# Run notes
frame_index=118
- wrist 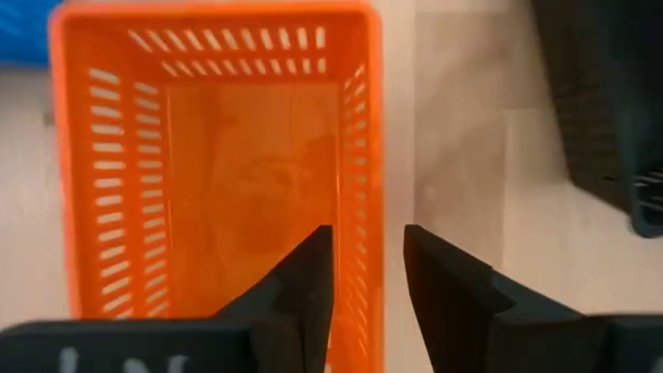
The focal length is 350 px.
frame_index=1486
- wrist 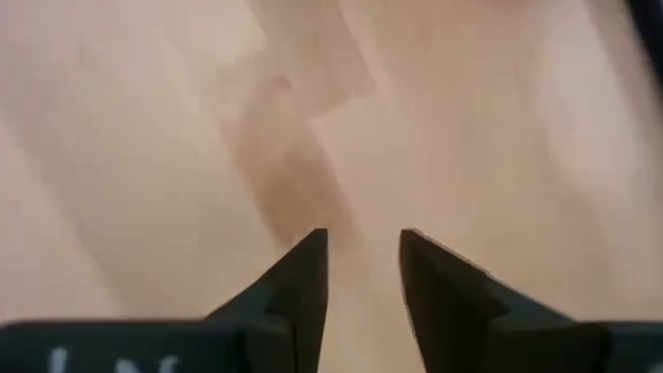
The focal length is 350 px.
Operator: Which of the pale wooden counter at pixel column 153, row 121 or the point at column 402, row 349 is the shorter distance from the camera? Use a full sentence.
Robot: Of the two, the pale wooden counter at pixel column 153, row 121 and the point at column 402, row 349, the one nearest the camera is the pale wooden counter at pixel column 153, row 121.
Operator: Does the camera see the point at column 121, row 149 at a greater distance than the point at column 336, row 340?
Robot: nope
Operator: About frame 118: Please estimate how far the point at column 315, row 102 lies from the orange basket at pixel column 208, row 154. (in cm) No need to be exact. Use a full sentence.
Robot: The direct distance between the point at column 315, row 102 and the orange basket at pixel column 208, row 154 works out to 6 cm.
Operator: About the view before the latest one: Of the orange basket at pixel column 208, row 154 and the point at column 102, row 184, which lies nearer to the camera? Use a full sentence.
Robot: Depth-wise, of the orange basket at pixel column 208, row 154 and the point at column 102, row 184, the nearer is the point at column 102, row 184.
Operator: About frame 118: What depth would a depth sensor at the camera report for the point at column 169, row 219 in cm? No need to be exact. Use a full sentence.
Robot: The camera is separated from the point at column 169, row 219 by 18 cm.
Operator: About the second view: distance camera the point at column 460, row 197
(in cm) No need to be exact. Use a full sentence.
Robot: Seen from the camera, the point at column 460, row 197 lies at a depth of 23 cm.
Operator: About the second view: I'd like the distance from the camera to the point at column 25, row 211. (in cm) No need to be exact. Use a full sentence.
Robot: The picture puts the point at column 25, row 211 at a depth of 18 cm.
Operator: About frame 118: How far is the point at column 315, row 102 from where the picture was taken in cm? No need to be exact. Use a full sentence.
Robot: Measured from the camera, the point at column 315, row 102 is 18 cm away.
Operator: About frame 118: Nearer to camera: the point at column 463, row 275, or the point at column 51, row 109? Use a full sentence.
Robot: Looking at the point at column 463, row 275 and the point at column 51, row 109, what sits nearer the lens is the point at column 463, row 275.
